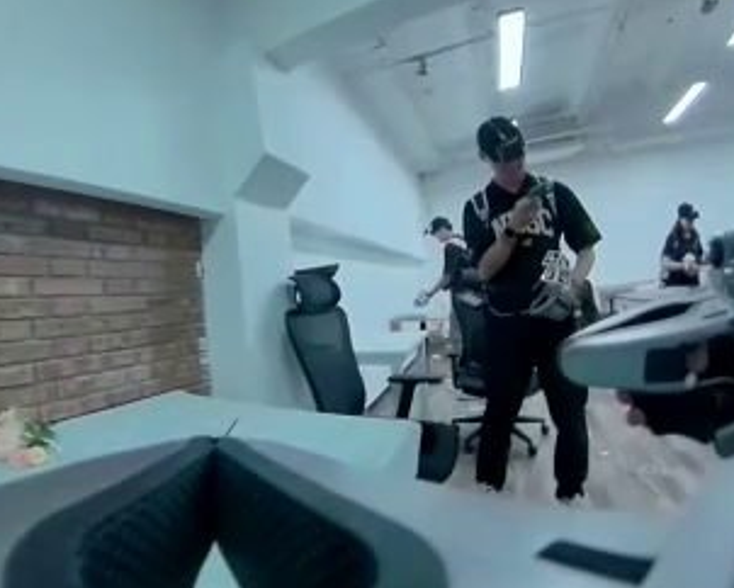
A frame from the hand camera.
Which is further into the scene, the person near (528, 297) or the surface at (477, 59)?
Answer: surface at (477, 59)
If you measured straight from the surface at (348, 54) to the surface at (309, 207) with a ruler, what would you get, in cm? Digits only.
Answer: 178.5
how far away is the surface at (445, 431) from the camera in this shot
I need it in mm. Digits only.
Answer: 1627
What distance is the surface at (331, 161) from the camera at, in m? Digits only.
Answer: 2.515
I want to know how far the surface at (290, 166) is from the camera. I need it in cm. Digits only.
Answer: 143.4
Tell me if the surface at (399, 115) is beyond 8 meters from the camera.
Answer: Nope
